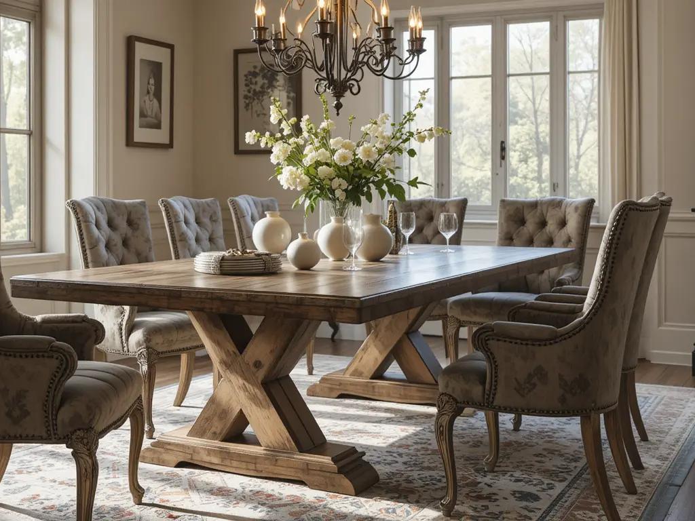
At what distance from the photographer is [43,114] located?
5599mm

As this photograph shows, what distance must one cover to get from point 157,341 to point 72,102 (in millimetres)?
2394

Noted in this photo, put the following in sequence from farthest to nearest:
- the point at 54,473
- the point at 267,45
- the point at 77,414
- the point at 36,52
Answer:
the point at 36,52 > the point at 267,45 > the point at 54,473 > the point at 77,414

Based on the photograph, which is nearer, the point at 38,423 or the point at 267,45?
the point at 38,423

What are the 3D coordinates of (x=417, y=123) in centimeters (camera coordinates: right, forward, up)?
(49, 655, 96)

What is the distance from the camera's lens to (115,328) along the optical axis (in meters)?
3.85

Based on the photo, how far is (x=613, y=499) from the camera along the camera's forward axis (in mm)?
3079

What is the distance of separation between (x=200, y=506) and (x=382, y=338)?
5.55 feet

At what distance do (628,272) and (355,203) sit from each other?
119 centimetres

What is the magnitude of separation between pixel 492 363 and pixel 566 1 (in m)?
3.84

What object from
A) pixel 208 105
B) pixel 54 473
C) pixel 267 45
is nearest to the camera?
pixel 54 473

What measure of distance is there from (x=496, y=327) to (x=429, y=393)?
1630 millimetres

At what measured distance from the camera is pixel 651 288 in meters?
5.78

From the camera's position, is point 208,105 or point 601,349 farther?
point 208,105

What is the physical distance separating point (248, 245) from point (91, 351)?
2.12 meters

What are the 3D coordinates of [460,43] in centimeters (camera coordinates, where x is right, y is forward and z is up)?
(77, 642, 149)

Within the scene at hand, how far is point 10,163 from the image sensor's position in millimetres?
5336

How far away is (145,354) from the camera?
12.5 ft

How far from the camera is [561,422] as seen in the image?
4.19 m

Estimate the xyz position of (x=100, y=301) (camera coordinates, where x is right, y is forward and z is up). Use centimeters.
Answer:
(-77, 287, -13)

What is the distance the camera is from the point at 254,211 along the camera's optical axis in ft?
17.1

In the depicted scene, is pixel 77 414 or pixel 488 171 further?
pixel 488 171

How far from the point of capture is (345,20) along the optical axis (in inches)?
151
